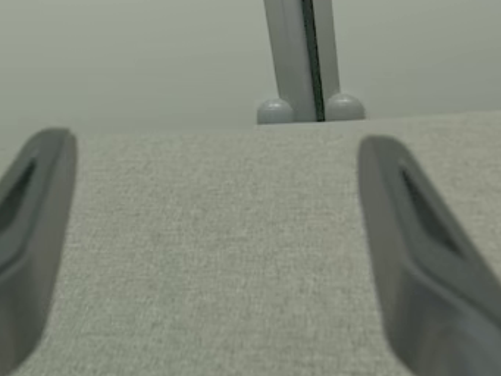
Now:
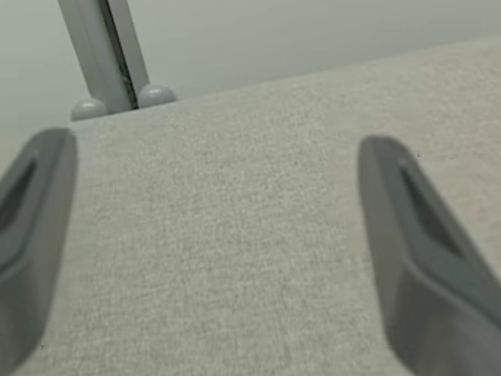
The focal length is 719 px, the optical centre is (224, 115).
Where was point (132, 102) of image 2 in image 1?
[316, 108]
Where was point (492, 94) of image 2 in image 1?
out of view
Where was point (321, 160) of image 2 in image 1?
out of view
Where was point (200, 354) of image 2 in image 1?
out of view
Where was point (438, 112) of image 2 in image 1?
out of view
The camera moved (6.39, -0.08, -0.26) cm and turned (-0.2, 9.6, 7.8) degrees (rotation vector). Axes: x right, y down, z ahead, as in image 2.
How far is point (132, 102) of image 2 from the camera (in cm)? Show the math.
In image 1: (316, 108)
Lens distortion: small
With the camera's turn undone = (316, 108) rotated by (0.2, -9.6, -7.8) degrees = (193, 101)
Shift in x = 193 − 132 = 61 px
Pixels from centre = 193 − 224 = -31 px
Depth = (focal length × move right − pixels from centre × move ahead) ÷ shift = (719 × 6.39 − (-31) × (-0.26)) ÷ 61 = (4594.41 − 8.06) ÷ 61 = 4586.35 ÷ 61 = 75.2 cm
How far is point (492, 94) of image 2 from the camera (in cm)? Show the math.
In image 1: out of view, so can't triangulate
Depth by eye ≈ 35.7 cm
